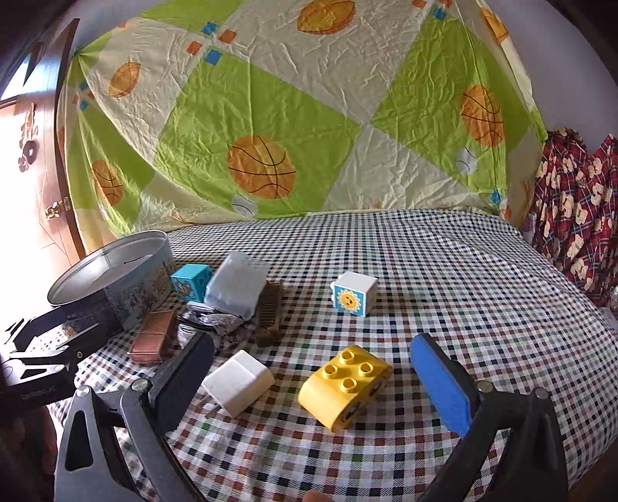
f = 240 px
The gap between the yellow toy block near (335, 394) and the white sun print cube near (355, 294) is 76 mm.
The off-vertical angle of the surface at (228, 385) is 89 degrees.
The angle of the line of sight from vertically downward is 65 degrees.
